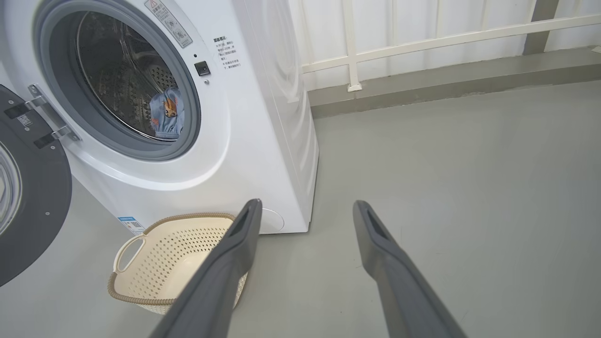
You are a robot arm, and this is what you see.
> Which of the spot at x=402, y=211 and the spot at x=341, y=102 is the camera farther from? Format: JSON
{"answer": "spot at x=341, y=102"}
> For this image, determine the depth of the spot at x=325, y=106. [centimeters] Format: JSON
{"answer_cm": 113.0}
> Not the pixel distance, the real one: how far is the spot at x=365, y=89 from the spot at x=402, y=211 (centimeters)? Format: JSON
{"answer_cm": 75.3}
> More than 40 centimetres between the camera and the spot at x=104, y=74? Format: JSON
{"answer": true}
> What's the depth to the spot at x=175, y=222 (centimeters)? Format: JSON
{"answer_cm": 60.3}
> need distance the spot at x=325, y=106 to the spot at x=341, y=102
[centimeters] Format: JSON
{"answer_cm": 8.1}
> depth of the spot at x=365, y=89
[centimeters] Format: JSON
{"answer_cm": 115.0}
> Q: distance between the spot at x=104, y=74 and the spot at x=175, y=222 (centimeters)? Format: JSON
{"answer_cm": 40.2}
